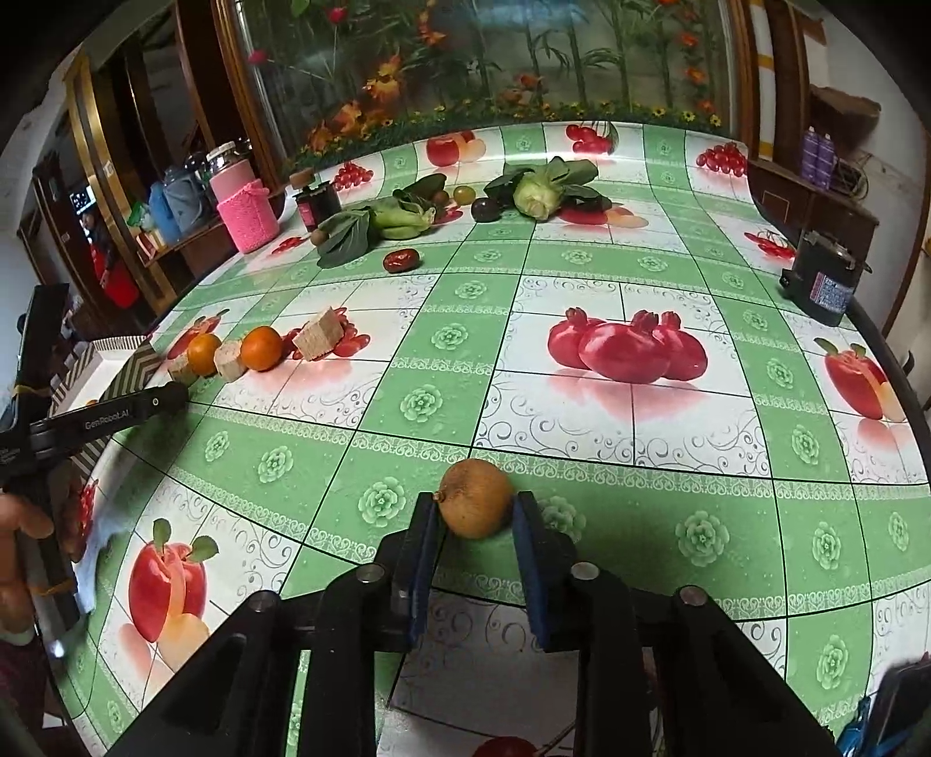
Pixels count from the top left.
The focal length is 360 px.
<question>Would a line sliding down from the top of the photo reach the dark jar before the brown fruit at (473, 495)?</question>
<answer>yes</answer>
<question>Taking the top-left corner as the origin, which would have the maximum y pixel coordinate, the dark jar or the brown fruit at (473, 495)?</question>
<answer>the brown fruit</answer>
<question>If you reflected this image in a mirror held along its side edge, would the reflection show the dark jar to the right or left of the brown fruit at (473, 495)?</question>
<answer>right</answer>
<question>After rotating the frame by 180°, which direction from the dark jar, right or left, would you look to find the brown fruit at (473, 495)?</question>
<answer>left</answer>
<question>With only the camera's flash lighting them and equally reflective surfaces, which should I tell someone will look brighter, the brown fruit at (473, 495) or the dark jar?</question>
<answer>the brown fruit</answer>
